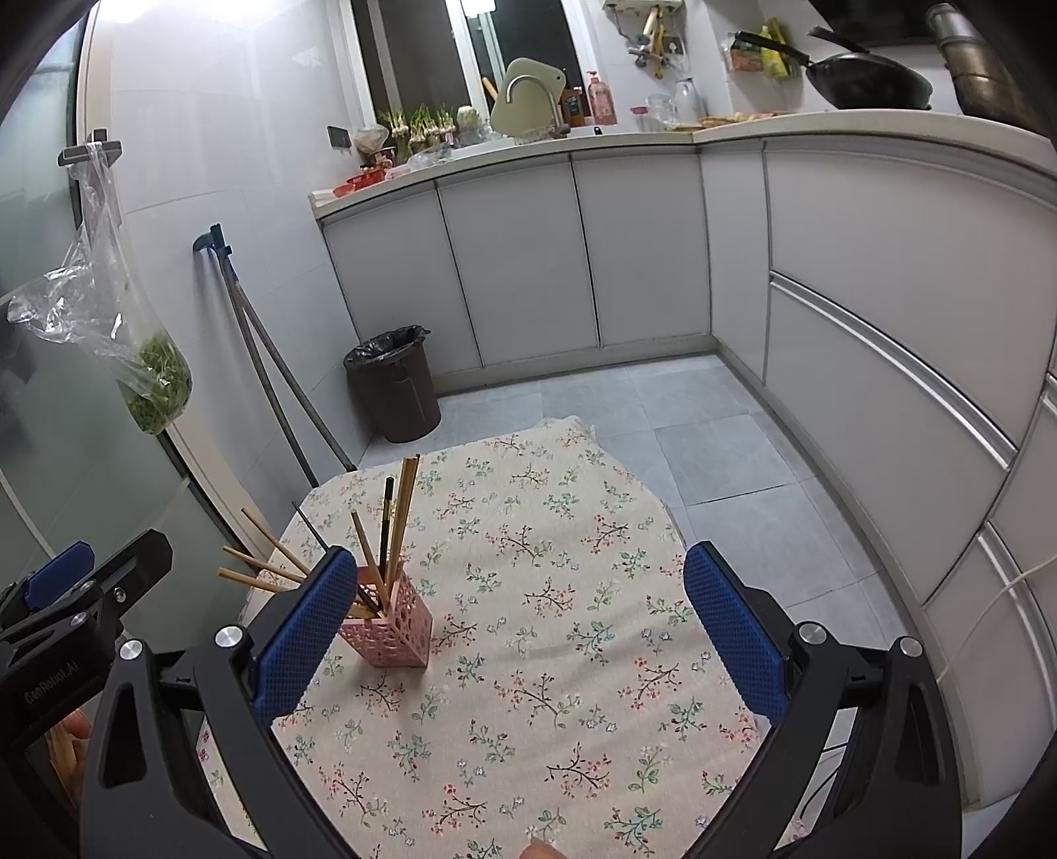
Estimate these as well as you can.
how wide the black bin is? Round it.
9 inches
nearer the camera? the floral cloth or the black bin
the floral cloth
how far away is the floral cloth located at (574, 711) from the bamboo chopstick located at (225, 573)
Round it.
13 inches
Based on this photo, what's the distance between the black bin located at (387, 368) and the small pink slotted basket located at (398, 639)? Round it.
36 inches
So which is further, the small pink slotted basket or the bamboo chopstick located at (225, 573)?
the small pink slotted basket
